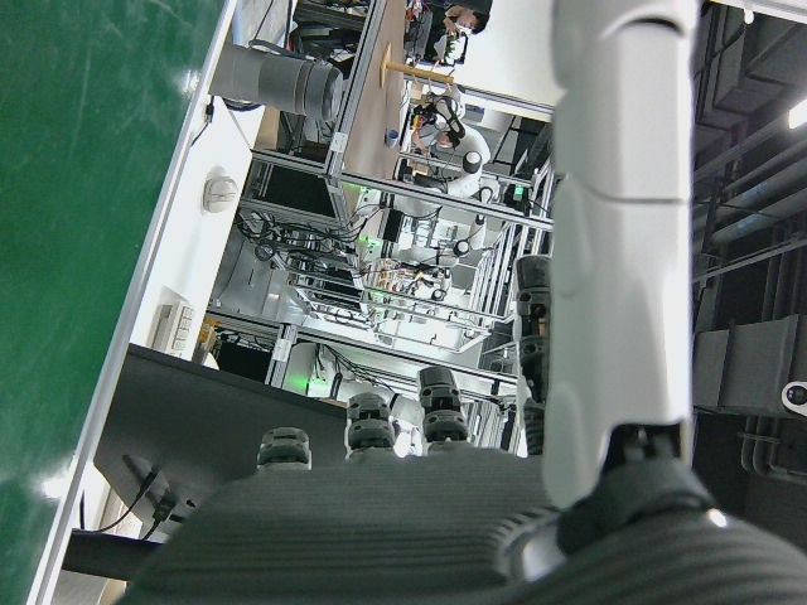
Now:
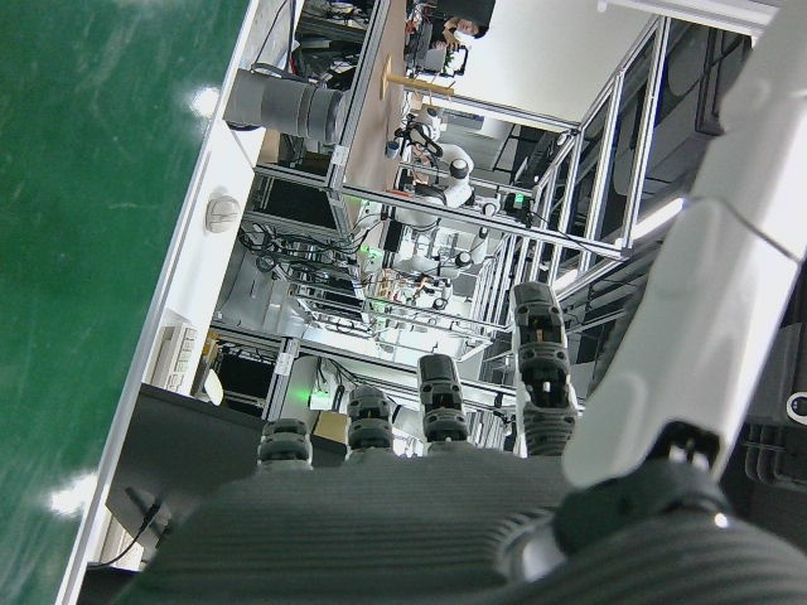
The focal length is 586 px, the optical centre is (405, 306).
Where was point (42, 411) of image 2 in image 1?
[37, 331]
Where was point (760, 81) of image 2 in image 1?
moved
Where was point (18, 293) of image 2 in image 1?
[13, 205]
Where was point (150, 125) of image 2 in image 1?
[144, 59]
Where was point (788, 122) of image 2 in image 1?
moved
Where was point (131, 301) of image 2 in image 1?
[125, 236]
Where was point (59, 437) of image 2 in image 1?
[54, 362]
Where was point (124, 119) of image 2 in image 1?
[117, 47]
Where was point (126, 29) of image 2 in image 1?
out of view
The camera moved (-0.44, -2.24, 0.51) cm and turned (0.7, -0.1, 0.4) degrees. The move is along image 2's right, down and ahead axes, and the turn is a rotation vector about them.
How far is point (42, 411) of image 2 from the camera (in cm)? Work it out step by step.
Match in image 1: (37, 331)
Lens distortion: small
Corrected for the turn = (37, 331) rotated by (-0.7, 0.1, -0.4) degrees = (38, 341)
Shift in y = 341 - 411 = -70 px
Pixels from centre = 341 - 306 = 35 px
Depth = (focal length * move down - pixels from centre * move ahead) / shift = (586 * (-2.24) - 35 * 0.51) / (-70) = (-1312.64 - 17.85) / (-70) = -1330.49 / (-70) = 19.0 cm
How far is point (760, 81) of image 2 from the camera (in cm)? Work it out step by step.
Match in image 1: it moved, so can't triangulate
Depth: about 7.1 cm
